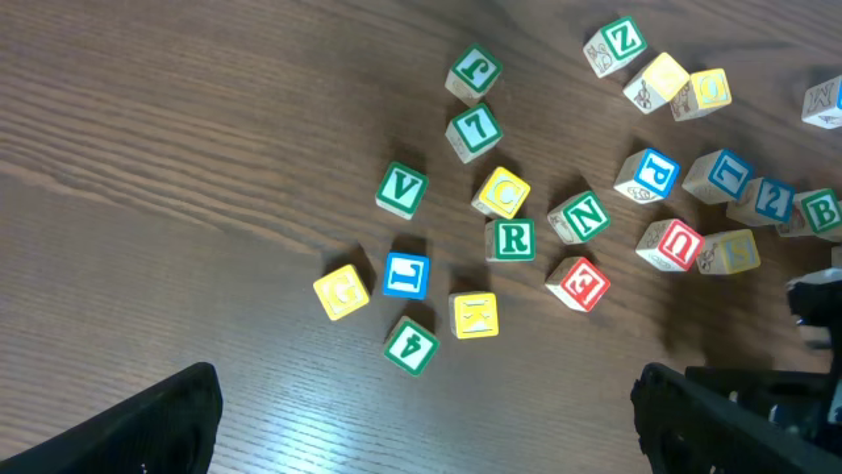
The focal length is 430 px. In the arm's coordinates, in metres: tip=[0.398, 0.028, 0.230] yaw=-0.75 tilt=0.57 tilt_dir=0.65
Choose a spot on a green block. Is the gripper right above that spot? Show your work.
Green block: at (411, 349)
Where the gripper would land: (388, 313)
Offset right in the picture ~ 0.015 m
Offset up in the picture ~ -0.022 m
Picture right, in the arm's axes = (cos(yaw), sin(yaw)) = (cos(-0.75), sin(-0.75)) = (0.732, -0.682)
Picture up, in the arm's axes = (-sin(yaw), cos(yaw)) = (0.682, 0.732)
Move = offset right * picture right + offset up * picture up = 0.015 * (0.732, -0.682) + (-0.022) * (0.682, 0.732) = (-0.004, -0.026) m
Target = tip + move = (0.398, 0.028) + (-0.004, -0.026) = (0.394, 0.002) m
Length of the move = sqrt((-0.004)**2 + (-0.026)**2) = 0.026 m
Lined up (within 0.02 m)? 0.026 >= 0.02, so no
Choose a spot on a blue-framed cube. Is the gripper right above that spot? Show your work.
Blue-framed cube: at (408, 267)
Where the gripper would land: (388, 313)
Offset right in the picture ~ 0.013 m
Offset up in the picture ~ 0.034 m
Picture right, in the arm's axes = (cos(yaw), sin(yaw)) = (cos(-0.75), sin(-0.75)) = (0.732, -0.682)
Picture up, in the arm's axes = (-sin(yaw), cos(yaw)) = (0.682, 0.732)
Move = offset right * picture right + offset up * picture up = 0.013 * (0.732, -0.682) + 0.034 * (0.682, 0.732) = (0.033, 0.016) m
Target = tip + move = (0.398, 0.028) + (0.033, 0.016) = (0.431, 0.044) m
Length of the move = sqrt(0.033**2 + 0.016**2) = 0.037 m
Lined up (within 0.02 m)? 0.037 >= 0.02, so no
